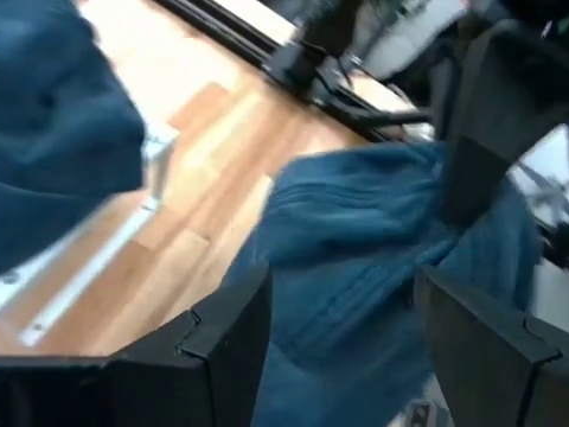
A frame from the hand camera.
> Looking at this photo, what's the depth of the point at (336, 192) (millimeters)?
171 mm.
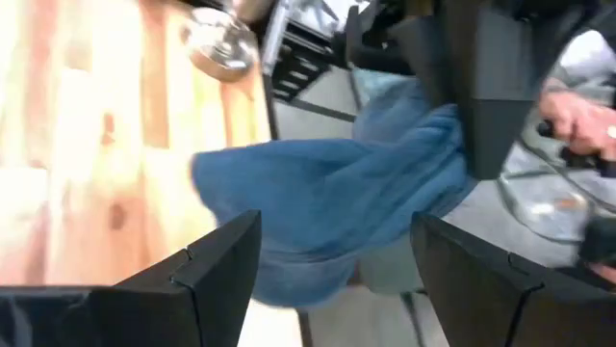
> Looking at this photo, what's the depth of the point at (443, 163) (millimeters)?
132 mm.
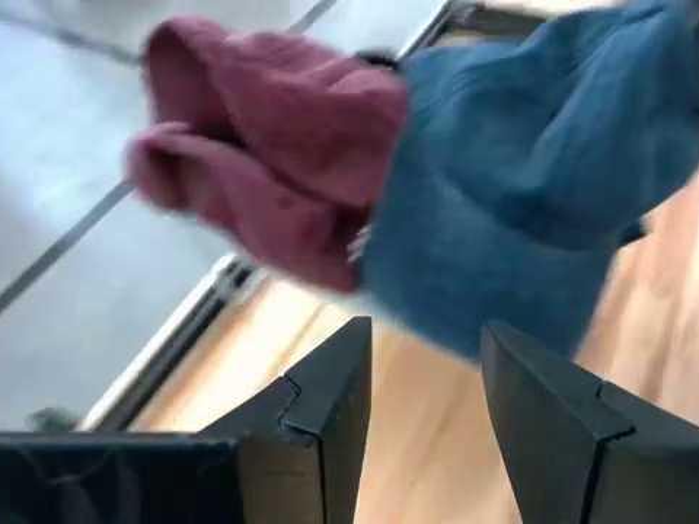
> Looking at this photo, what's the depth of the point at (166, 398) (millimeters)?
461 mm.
